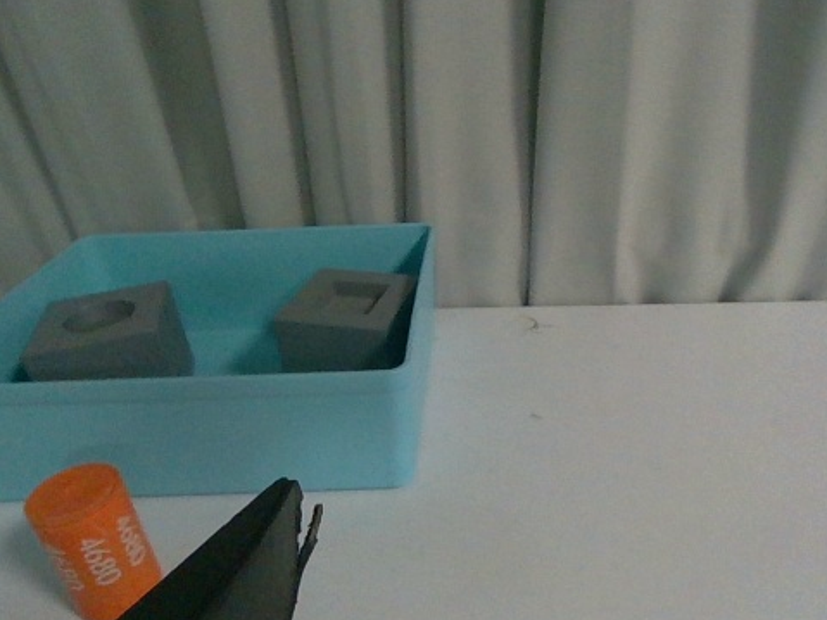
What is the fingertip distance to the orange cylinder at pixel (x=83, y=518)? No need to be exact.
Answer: 34 cm.
